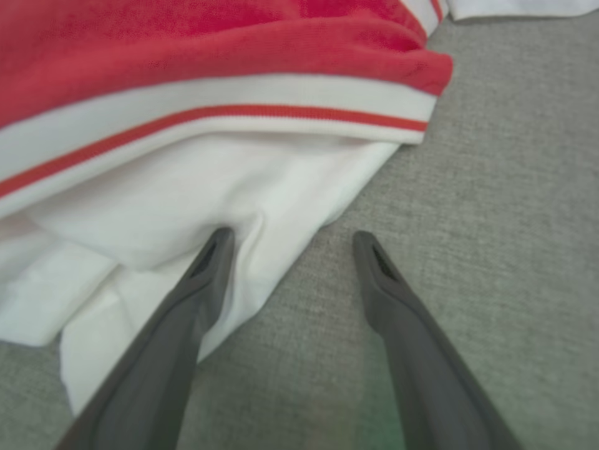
(1) Depth estimate for the white sleeve at <148, 212>, please.
Solution: 8.6 cm
(2) Point <172, 361>: more than 3 cm from the lens or not? Write 1 for yes and 0 for no.
Solution: 1
(3) In three-dimensional space, how far apart are the white sleeve at <148, 212> and point <501, 149>?
Solution: 12.1 cm
(4) Along the viewing direction, how far away is point <263, 96>?
Solution: 8.7 cm
(5) Report the depth value at point <501, 149>.
Solution: 11.0 cm
(6) What's the distance to point <219, 259> from the camera position?
Solution: 8.7 cm
(7) 5.1 cm — is point <209, 336> closer than that to the camera? Write 1 for yes and 0 for no.
Solution: 0
